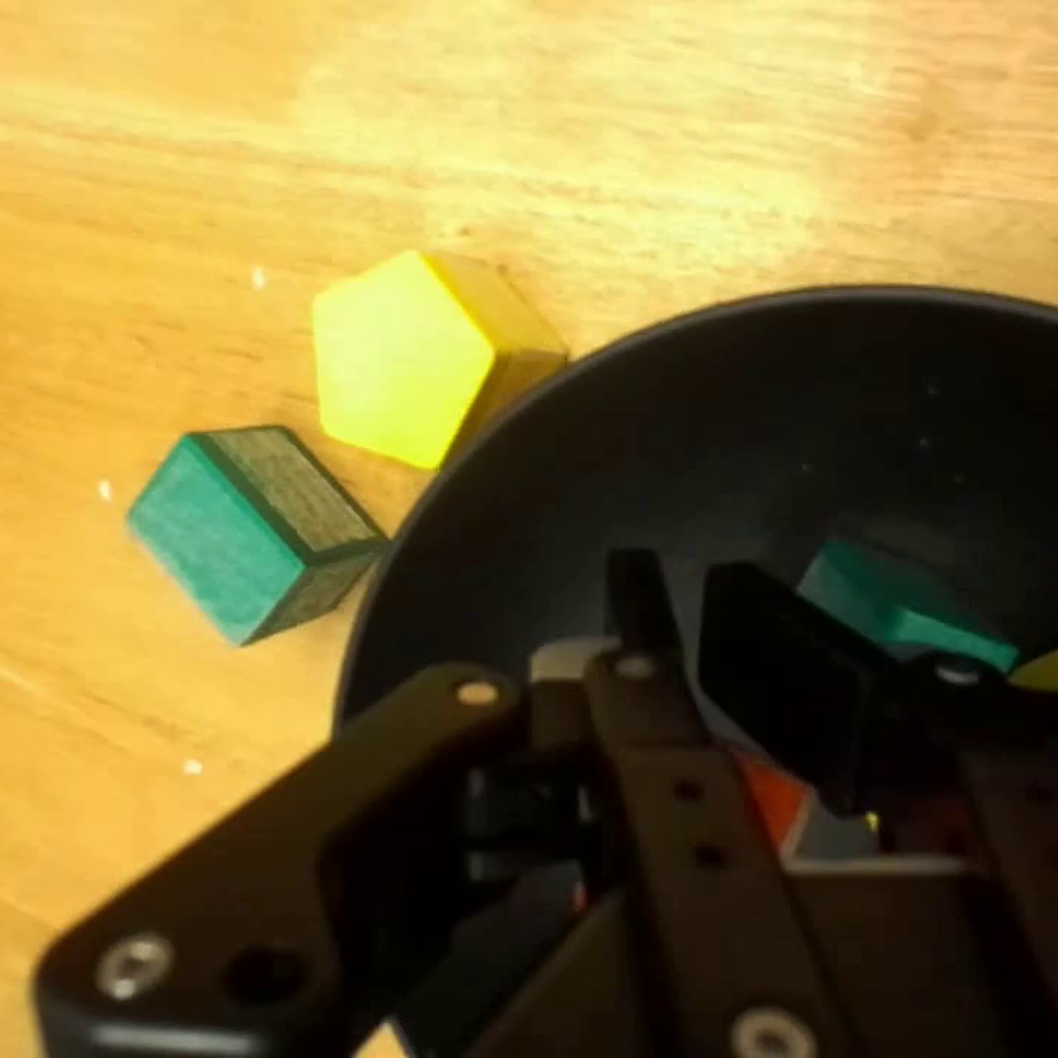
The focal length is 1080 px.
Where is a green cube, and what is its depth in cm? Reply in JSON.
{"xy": [250, 523], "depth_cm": 22.2}
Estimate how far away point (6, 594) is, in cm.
30.3
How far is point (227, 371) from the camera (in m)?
0.264
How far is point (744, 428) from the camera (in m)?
0.187
